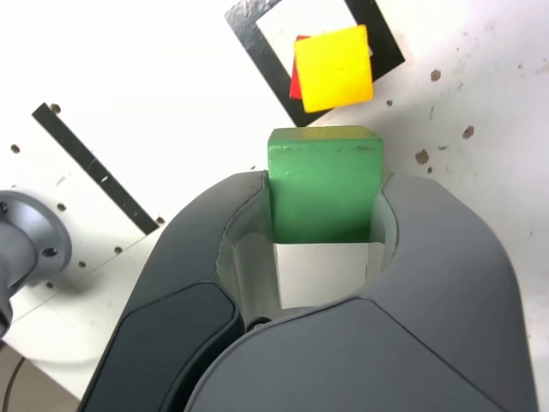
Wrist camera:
**Find the green cube. Give the pixel, then the depth in cm. (Use "None" if it's out of view.)**
x=324, y=183, 10.6 centimeters

